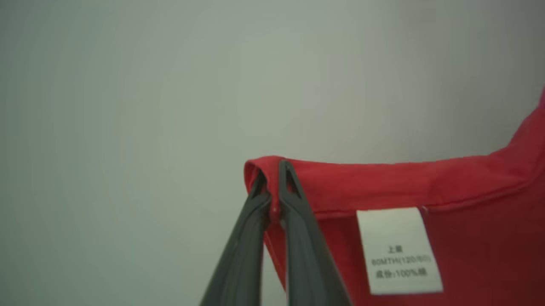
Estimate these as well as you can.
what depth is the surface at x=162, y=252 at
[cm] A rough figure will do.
Somewhere near 37 centimeters.
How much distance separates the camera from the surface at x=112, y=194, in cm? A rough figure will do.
Approximately 37 centimeters.
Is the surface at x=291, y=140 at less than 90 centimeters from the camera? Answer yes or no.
Yes.
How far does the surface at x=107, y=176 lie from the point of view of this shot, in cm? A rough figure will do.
Maybe 37 centimeters.
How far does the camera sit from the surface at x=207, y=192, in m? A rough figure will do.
About 0.38 meters from the camera.
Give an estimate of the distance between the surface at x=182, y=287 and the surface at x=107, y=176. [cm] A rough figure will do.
About 24 centimeters apart.
